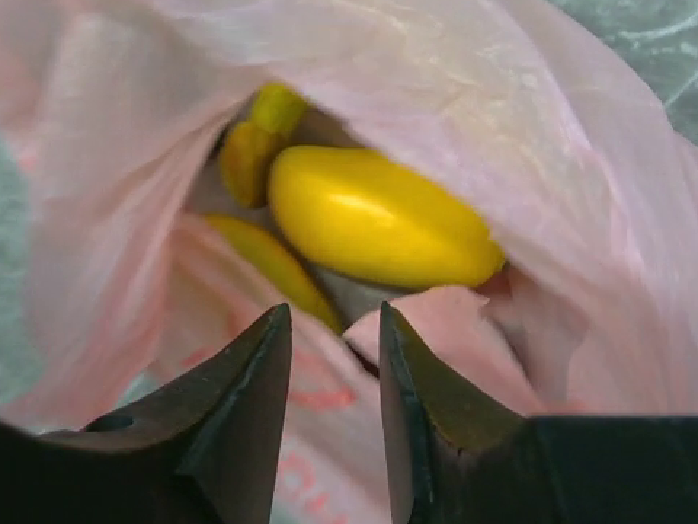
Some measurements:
> Need to know how much deeper the fruit at [378, 217] is than the spot at [362, 73].
1. 25 cm 2. 6 cm 3. 12 cm 4. 55 cm
3
> how far is it the spot at [239, 434] to the spot at [365, 122]
1. 16 cm 2. 8 cm
2
> Give me the direct distance from the fruit at [378, 217] to the spot at [362, 60].
1. 24 cm 2. 12 cm 3. 6 cm 4. 3 cm
2
> Depth reading at the spot at [362, 60]?
1. 14 cm 2. 7 cm 3. 27 cm
1
